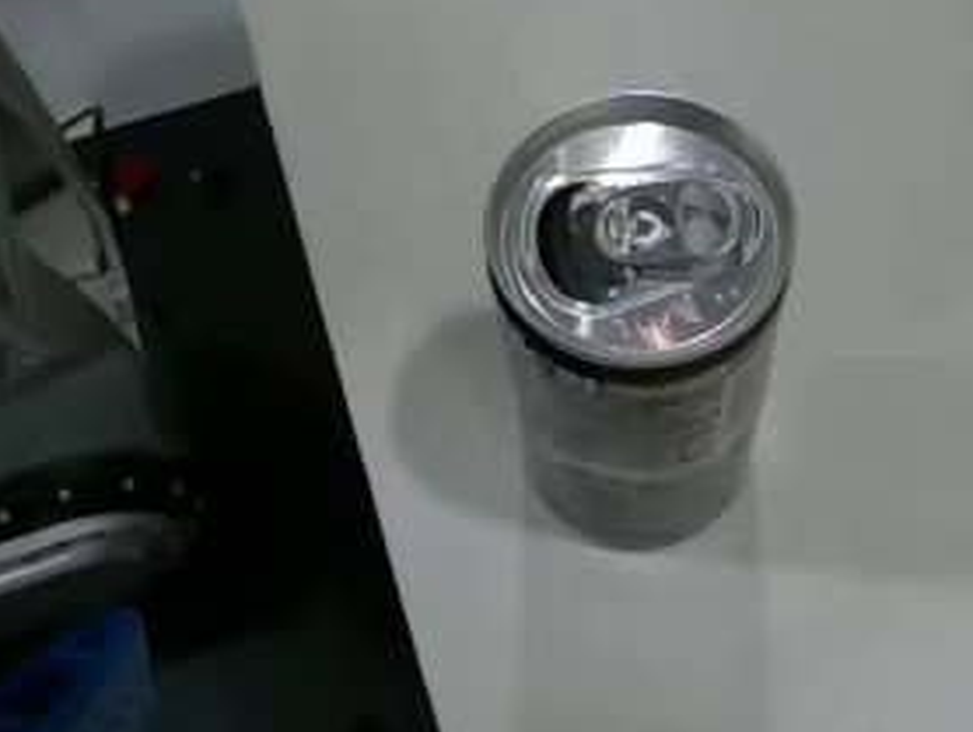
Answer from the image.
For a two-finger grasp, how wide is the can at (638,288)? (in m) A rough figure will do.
0.05 metres.

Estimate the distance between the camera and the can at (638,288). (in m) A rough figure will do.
0.22 metres.

